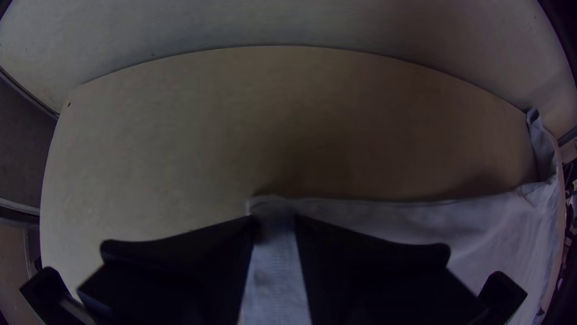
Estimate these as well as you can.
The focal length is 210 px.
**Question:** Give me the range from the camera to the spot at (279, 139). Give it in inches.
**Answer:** The spot at (279, 139) sits about 5.3 inches away.

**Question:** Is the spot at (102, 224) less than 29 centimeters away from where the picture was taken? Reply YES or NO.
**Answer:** YES

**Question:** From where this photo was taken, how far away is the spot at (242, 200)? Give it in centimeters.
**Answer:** The spot at (242, 200) sits about 12.3 centimeters away.

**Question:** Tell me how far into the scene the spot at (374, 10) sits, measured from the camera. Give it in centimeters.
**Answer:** It's about 12.1 centimeters away.

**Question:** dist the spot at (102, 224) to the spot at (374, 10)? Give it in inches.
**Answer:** Somewhere around 11.2 inches.

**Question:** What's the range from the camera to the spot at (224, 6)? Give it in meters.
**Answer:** About 0.129 meters.

